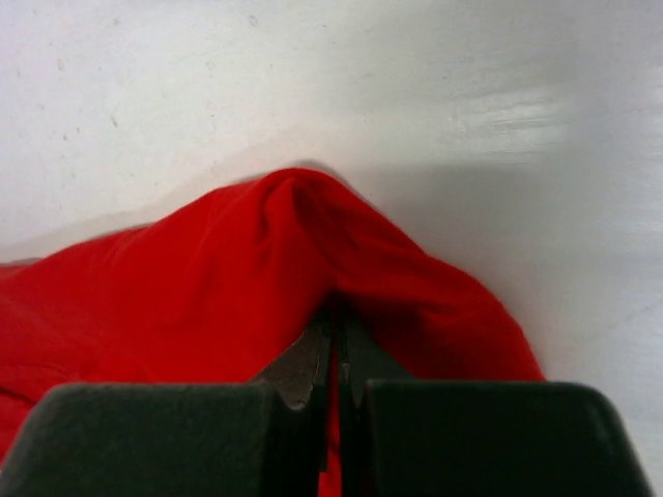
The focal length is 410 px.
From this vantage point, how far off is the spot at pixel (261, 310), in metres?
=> 0.152 metres
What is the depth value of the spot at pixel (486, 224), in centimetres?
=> 11.7 centimetres
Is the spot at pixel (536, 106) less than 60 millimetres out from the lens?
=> No
